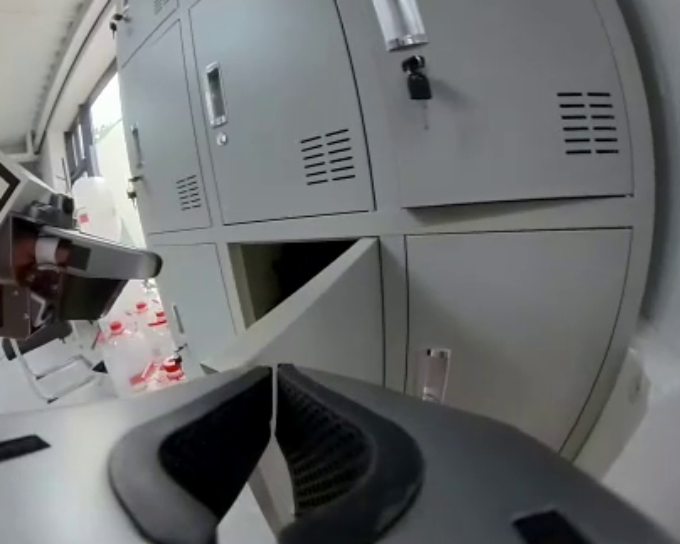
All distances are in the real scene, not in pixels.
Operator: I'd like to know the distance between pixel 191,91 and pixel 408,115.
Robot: 37.1cm
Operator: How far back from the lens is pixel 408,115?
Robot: 24.1cm
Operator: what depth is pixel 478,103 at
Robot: 21.6cm
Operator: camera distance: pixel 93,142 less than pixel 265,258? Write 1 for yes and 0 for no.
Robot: 0
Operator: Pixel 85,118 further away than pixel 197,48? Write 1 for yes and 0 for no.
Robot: 1
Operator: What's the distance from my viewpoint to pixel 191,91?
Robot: 32.6cm
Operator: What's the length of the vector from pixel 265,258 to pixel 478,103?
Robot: 42.4cm
